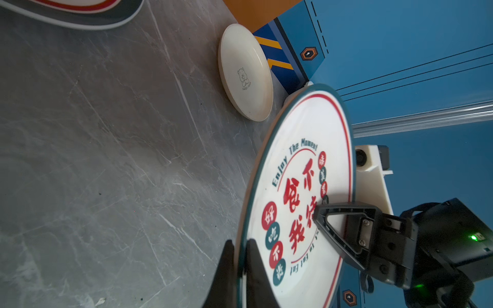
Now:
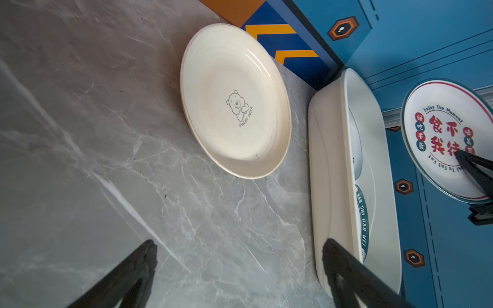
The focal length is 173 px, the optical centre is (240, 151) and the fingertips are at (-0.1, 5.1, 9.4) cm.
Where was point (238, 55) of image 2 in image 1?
[247, 48]
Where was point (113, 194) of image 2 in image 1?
[178, 87]
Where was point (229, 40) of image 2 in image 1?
[244, 37]
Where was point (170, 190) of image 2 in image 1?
[203, 102]
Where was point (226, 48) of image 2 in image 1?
[242, 42]
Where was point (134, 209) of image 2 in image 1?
[186, 100]
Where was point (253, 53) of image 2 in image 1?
[255, 51]
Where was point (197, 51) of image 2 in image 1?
[228, 35]
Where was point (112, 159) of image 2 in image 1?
[181, 69]
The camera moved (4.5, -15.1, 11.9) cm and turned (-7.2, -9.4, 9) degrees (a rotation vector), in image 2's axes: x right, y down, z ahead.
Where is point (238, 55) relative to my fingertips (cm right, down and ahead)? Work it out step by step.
Match in image 1: (247, 48)
Lens distortion: small, but non-square pixels can throw off triangulation
Estimated depth ≈ 25.8 cm
Right of the camera ≈ -0.3 cm
Down from the camera ≈ -13.4 cm
Offset = (right, down, depth) - fingertips = (-0.3, -13.4, 25.8) - (-0.1, 5.1, 9.4) = (-0.2, -18.5, 16.4) cm
Would the fingertips close on that exact spot? no
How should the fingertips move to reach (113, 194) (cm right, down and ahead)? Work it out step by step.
Match in image 1: (178, 87)
Lens distortion: small, but non-square pixels can throw off triangulation
Estimated depth ≈ 15.3 cm
Right of the camera ≈ -11.3 cm
Down from the camera ≈ 3.6 cm
Offset = (right, down, depth) - fingertips = (-11.3, 3.6, 15.3) - (-0.1, 5.1, 9.4) = (-11.2, -1.5, 5.9) cm
Would the fingertips close on that exact spot? no
